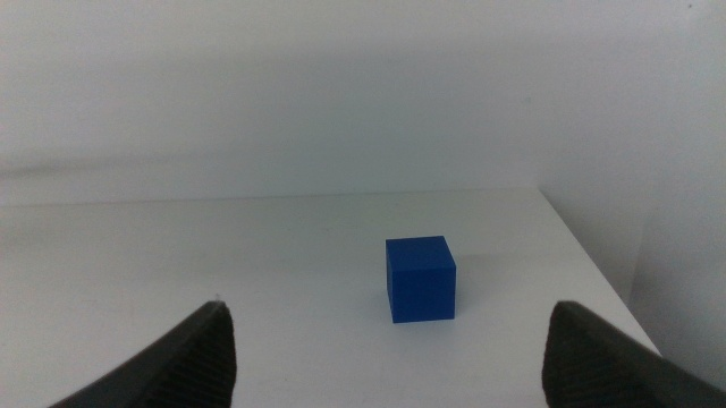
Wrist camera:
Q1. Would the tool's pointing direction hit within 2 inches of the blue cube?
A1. No

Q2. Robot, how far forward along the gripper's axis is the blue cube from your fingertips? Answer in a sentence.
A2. The forward offset of the blue cube from the gripper's fingertips along the gripper's axis is 9.8 inches.

